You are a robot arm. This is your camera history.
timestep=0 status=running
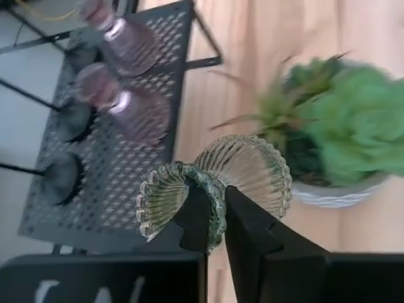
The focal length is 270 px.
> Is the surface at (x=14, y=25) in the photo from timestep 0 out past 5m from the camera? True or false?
false
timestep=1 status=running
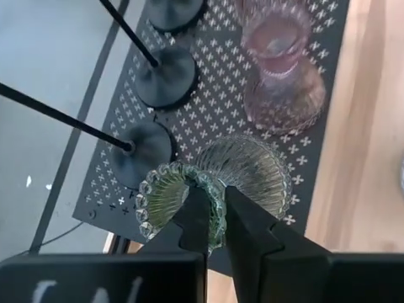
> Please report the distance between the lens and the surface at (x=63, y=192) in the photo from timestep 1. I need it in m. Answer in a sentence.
The camera is 1.490m from the surface at (x=63, y=192) in the photo from timestep 1.
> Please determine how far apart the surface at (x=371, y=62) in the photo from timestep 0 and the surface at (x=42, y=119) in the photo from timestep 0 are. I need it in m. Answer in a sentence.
It comes to 2.150m.
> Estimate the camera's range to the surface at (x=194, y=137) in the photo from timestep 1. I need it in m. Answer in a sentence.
The camera is 0.256m from the surface at (x=194, y=137) in the photo from timestep 1.
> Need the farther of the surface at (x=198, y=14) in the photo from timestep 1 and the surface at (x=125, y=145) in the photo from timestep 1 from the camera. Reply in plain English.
The surface at (x=198, y=14) in the photo from timestep 1, I'd say.
